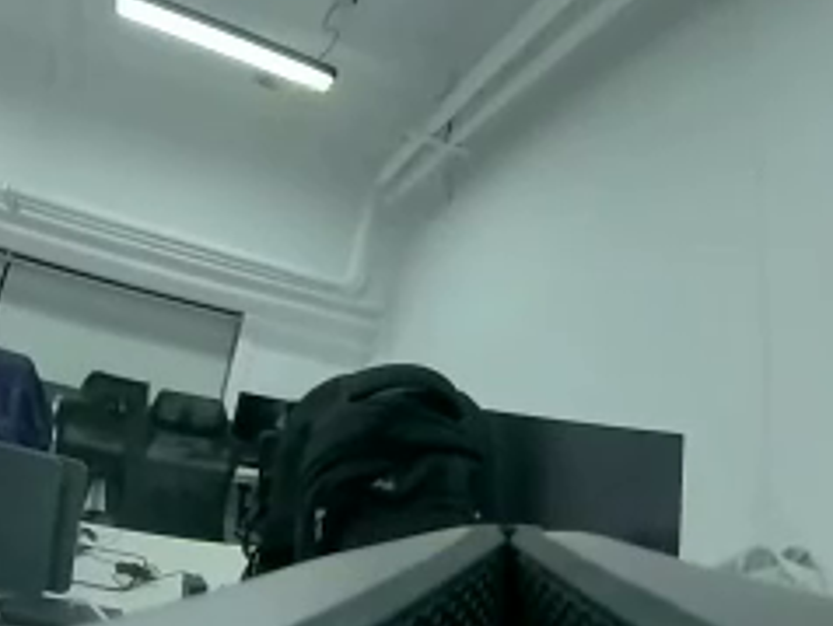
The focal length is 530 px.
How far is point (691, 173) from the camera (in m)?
1.643
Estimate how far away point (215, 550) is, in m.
1.135
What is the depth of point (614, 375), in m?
1.704
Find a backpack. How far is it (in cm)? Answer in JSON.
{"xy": [372, 449], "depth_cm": 62.4}
